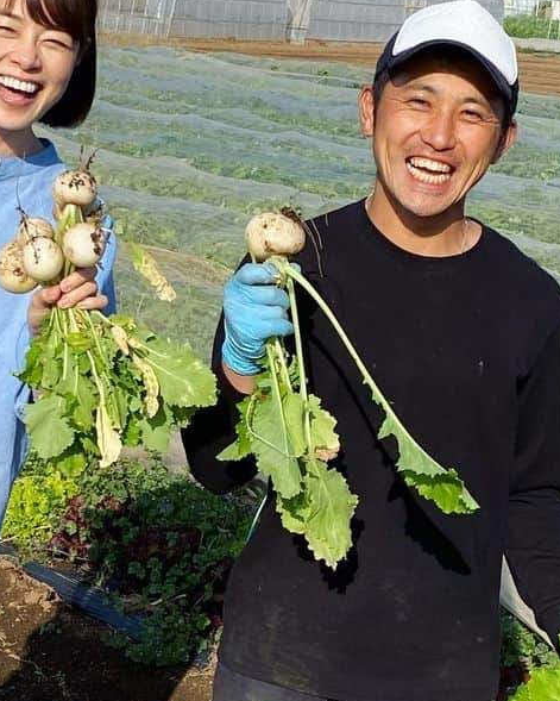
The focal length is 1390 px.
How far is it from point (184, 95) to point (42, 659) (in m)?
11.0

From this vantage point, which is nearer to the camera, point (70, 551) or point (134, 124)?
point (70, 551)

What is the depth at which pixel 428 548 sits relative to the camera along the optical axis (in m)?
2.25

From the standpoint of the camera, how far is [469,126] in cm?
218

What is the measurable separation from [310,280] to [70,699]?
216cm

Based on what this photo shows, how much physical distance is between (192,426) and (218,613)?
229cm

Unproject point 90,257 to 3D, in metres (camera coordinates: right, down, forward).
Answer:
(-0.28, -0.14, 2.08)

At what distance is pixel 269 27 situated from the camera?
27089mm

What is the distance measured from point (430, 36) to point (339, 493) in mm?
694

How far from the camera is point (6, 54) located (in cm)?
217

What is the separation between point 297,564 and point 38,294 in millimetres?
615

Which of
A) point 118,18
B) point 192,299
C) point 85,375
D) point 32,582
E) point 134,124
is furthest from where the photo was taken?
point 118,18

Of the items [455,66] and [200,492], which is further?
[200,492]

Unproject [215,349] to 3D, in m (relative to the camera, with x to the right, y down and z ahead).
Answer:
(-0.11, 0.00, 2.31)

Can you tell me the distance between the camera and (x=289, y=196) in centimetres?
907

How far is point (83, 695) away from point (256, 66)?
54.5 feet

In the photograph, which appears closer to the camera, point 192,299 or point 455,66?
point 455,66

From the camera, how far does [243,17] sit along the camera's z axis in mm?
26686

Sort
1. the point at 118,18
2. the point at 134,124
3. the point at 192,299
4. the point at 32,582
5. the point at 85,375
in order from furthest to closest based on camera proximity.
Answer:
the point at 118,18 → the point at 134,124 → the point at 192,299 → the point at 32,582 → the point at 85,375

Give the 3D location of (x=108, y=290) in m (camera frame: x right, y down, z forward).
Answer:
(-0.28, -0.10, 2.29)

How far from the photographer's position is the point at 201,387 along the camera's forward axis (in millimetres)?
2122

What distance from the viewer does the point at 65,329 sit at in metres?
2.10

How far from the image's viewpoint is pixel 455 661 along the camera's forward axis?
2.27 metres
